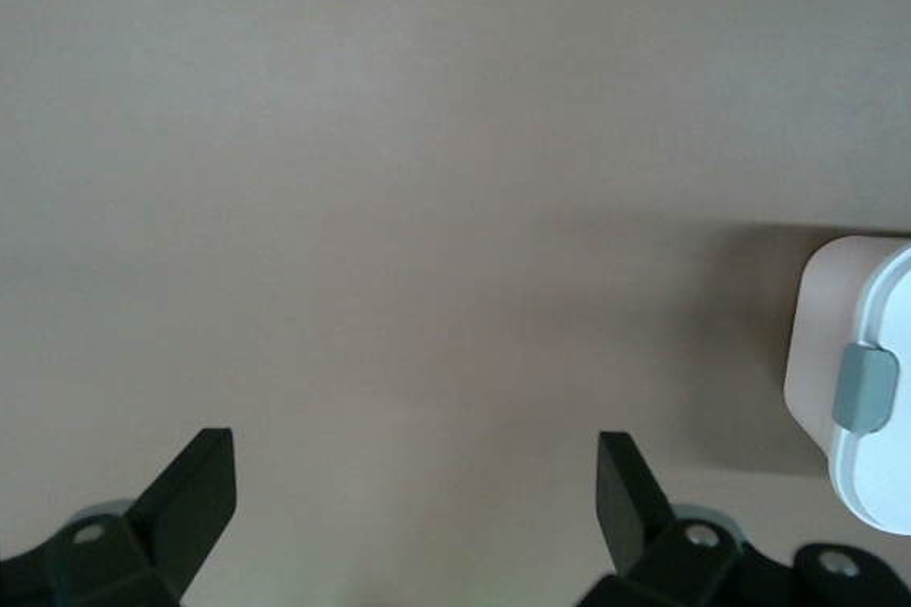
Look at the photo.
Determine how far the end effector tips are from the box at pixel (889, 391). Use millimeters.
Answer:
438
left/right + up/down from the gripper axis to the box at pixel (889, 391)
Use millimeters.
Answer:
right by 329 / down by 79
